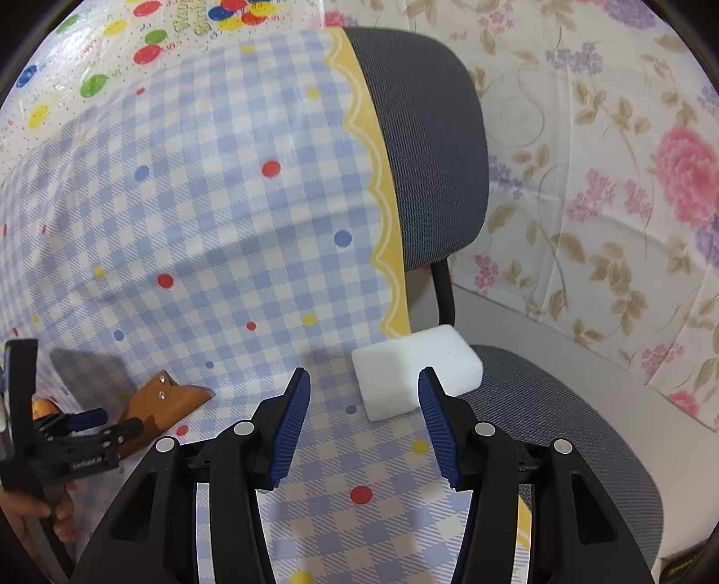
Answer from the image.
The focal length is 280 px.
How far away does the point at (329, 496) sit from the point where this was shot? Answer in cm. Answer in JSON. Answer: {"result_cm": 15.9}
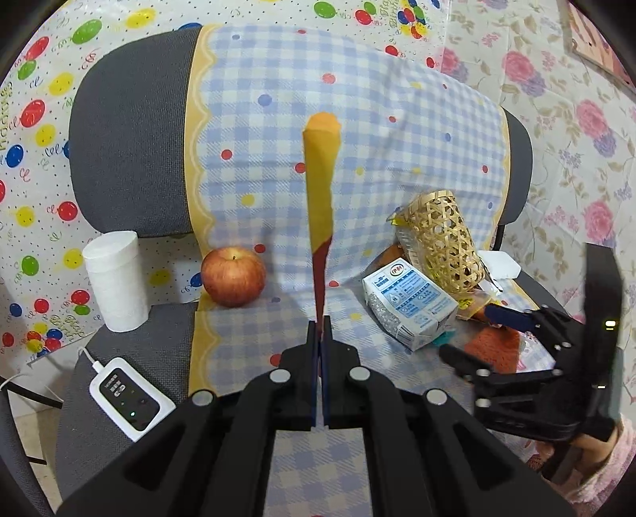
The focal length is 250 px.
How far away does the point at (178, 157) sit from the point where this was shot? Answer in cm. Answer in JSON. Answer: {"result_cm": 21.4}
